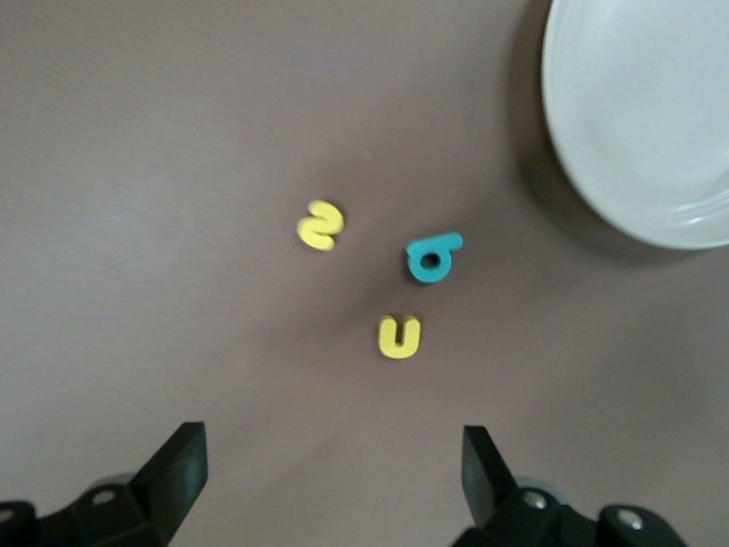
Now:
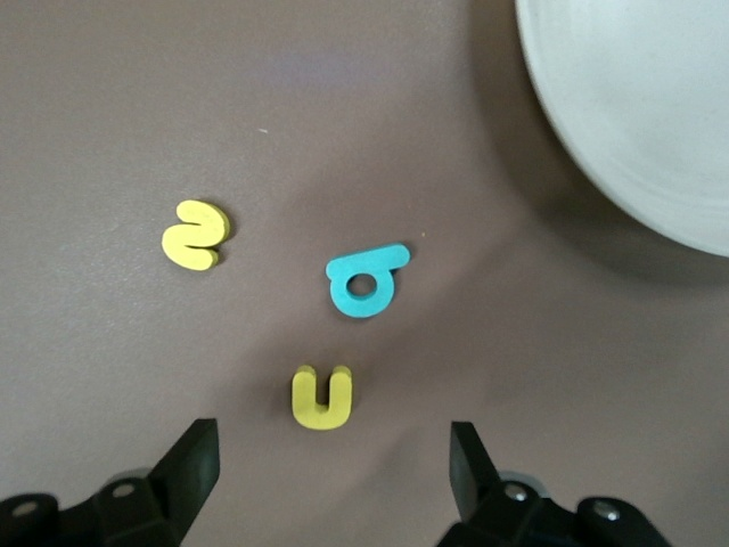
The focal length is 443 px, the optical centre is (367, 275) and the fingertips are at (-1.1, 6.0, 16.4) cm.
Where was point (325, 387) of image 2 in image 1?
[402, 329]
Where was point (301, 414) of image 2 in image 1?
[385, 347]
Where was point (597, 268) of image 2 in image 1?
[582, 251]
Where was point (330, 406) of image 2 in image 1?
[405, 342]
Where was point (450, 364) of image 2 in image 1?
[485, 315]
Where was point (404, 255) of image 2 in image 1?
[459, 241]
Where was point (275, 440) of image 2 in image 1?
[365, 366]
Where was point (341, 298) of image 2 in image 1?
[416, 268]
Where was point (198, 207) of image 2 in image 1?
[324, 206]
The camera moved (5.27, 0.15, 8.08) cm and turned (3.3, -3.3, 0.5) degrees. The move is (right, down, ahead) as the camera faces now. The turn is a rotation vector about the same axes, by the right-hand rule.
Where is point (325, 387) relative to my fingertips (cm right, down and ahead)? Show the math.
Match in image 1: (402, 329)
Lens distortion: small
Corrected for the turn = (402, 329) rotated by (-3.3, 3.3, -0.5) degrees = (429, 355)
Shift in x = 429 − 325 = 104 px
Pixels from centre = 429 − 367 = 62 px
Depth = (focal length × move right − pixels from centre × move ahead) / shift = (443 × 5.27 − 62 × 8.08) / 104 = (2334.61 − 500.96) / 104 = 1833.65 / 104 = 17.6 cm
Right of the camera = (x − centre x) × depth / focal length = (325 − 367) × 17.6 / 443 = -1.7 cm
Down from the camera = (y − centre y) × depth / focal length = (387 − 275) × 17.6 / 443 = 4.4 cm
Offset = (right, down, depth) − fingertips = (-1.7, 4.4, 17.6) − (-1.1, 6.0, 16.4) = (-0.6, -1.6, 1.2) cm
Would the fingertips close on that exact spot? maybe
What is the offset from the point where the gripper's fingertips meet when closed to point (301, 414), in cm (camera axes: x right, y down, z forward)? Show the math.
Match in image 1: (385, 347)
Lens distortion: small
Corrected for the turn = (385, 347) rotated by (-3.3, 3.3, -0.5) degrees = (412, 374)
Shift in x = 412 − 301 = 111 px
Pixels from centre = 412 − 367 = 45 px
Depth = (focal length × move right − pixels from centre × move ahead) / shift = (443 × 5.27 − 45 × 8.08) / 111 = (2334.61 − 363.6) / 111 = 1971.01 / 111 = 17.8 cm
Right of the camera = (x − centre x) × depth / focal length = (301 − 367) × 17.8 / 443 = -2.7 cm
Down from the camera = (y − centre y) × depth / focal length = (414 − 275) × 17.8 / 443 = 5.6 cm
Offset = (right, down, depth) − fingertips = (-2.7, 5.6, 17.8) − (-1.1, 6.0, 16.4) = (-1.6, -0.4, 1.4) cm
Would the fingertips close on that exact spot? maybe
